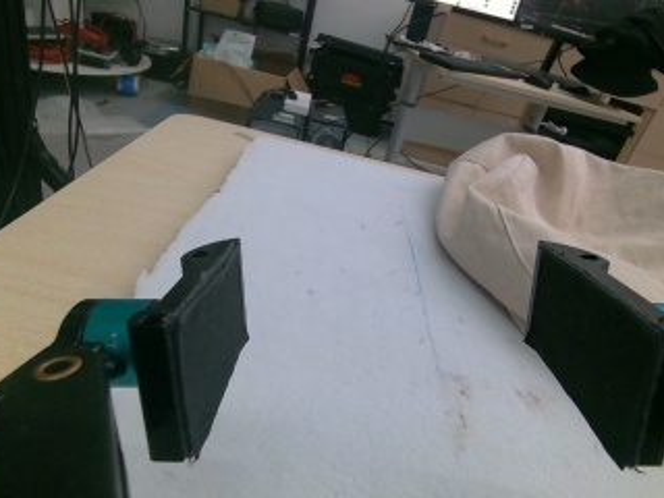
Compute the depth of point (3, 252) in camera coordinates. Report lengths in mm. Leave out the unit.
231
Point (399, 129) or point (144, 264), farther from camera?
point (399, 129)
I'd like the distance from the camera to point (335, 353). Report lengths in mm. Leave out the unit.
197
Report the depth value at point (293, 63). Report lengths in mm. Leave out the unit.
2739
Tell me the distance between the camera and point (523, 370). Report lengths in mm. Leave out the unit.
213
Along the viewing direction, how far away is point (648, 131), in mm? Leave out the unit.
2549
